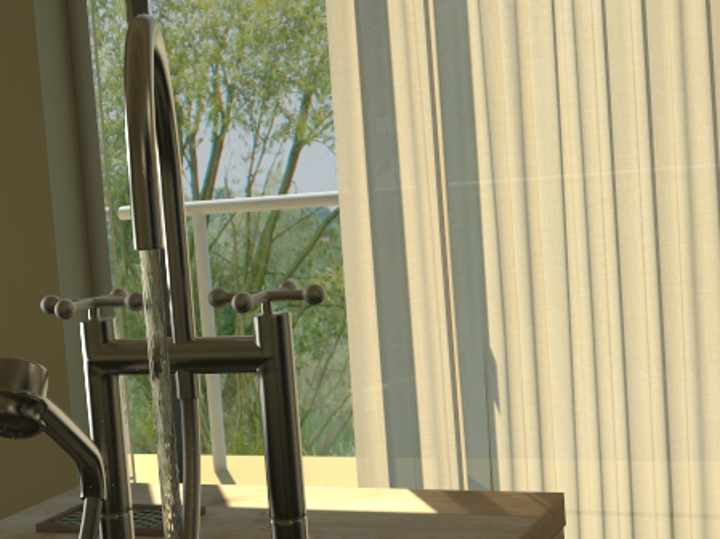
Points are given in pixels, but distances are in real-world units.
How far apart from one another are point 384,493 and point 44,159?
141cm

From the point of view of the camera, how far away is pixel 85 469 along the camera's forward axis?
115cm

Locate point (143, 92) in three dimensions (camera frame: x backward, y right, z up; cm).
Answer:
(-92, -14, 12)

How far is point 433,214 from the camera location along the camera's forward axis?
10.9ft

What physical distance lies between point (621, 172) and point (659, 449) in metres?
0.62

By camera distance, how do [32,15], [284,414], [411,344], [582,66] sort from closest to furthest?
[284,414] < [582,66] < [411,344] < [32,15]

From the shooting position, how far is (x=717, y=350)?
10.3 ft

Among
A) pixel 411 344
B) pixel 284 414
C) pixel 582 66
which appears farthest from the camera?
pixel 411 344

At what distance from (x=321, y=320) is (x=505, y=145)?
744mm

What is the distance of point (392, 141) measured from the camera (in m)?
3.35

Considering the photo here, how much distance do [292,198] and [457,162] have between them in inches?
22.0

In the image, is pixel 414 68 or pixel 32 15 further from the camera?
pixel 32 15

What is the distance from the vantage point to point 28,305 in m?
3.81

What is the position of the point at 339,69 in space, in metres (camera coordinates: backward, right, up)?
(-3.37, -0.05, 0.47)

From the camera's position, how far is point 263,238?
3720 mm

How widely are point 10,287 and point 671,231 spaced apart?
5.83ft

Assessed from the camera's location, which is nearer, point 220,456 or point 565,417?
point 565,417

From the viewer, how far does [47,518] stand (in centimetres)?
294

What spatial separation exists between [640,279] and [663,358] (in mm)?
179

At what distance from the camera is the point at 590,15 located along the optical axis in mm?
3144

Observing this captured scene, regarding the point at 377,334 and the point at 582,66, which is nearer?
the point at 582,66

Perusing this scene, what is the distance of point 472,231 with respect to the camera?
330cm

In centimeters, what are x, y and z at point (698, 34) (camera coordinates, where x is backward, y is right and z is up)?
(-308, 72, 50)
